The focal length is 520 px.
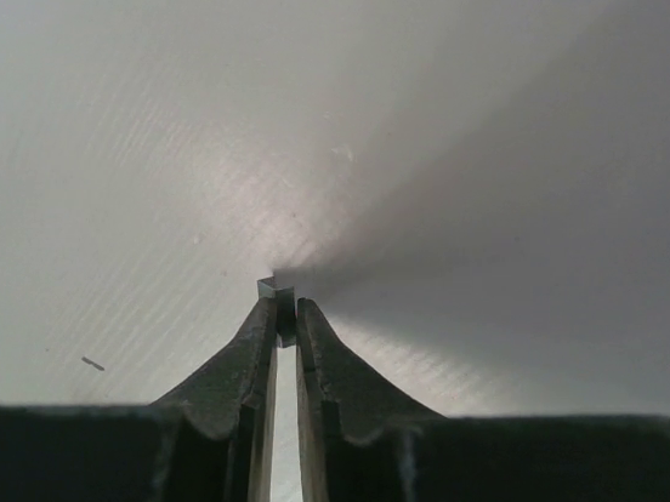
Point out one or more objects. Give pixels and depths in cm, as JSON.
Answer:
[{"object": "staples", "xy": [272, 287], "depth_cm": 15.6}]

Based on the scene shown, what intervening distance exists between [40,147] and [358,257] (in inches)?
5.11

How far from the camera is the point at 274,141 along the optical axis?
14.3 centimetres

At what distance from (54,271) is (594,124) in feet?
0.641

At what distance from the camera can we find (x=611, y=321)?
0.122 m

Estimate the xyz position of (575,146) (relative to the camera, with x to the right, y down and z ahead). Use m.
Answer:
(0.050, -0.022, 0.114)

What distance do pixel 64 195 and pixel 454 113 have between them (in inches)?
5.71

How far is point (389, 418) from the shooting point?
7.2 cm

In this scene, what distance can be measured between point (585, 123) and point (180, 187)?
4.46 inches

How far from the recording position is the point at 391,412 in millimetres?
75

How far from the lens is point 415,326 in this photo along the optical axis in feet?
0.468

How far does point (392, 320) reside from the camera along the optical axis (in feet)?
0.476

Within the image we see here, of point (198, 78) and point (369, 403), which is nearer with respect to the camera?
point (369, 403)

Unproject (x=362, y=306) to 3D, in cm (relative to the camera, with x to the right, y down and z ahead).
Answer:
(0.7, 1.5, 14.8)

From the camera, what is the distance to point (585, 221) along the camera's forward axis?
0.117 metres

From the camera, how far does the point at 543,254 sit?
4.85 inches

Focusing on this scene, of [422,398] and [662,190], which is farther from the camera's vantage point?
[422,398]

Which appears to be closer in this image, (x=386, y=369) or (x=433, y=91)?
(x=433, y=91)
